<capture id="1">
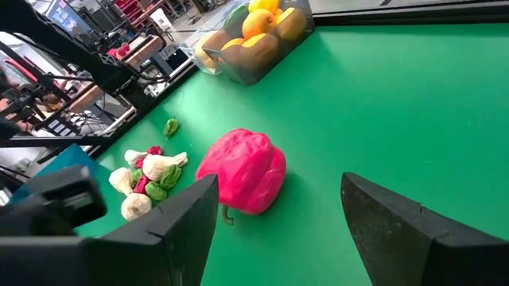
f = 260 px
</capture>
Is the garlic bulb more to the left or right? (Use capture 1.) Left
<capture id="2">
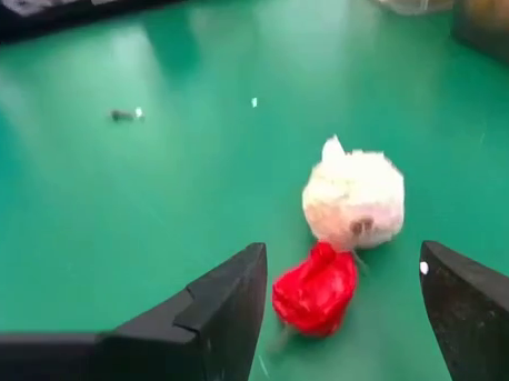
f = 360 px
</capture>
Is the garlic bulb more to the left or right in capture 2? Right
